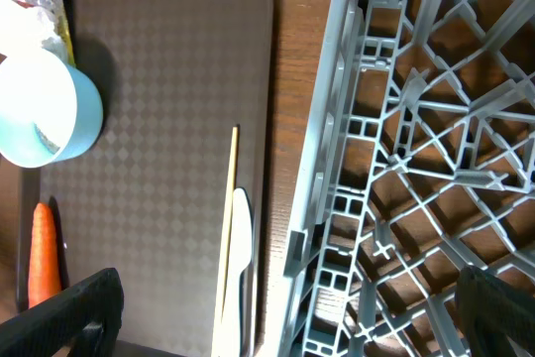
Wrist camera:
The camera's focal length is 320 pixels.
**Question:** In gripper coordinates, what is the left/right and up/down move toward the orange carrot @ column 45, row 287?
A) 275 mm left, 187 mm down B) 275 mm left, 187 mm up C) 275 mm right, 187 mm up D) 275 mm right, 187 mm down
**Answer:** A)

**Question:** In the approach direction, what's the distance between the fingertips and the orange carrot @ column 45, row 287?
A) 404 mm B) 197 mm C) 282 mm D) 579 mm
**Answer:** B)

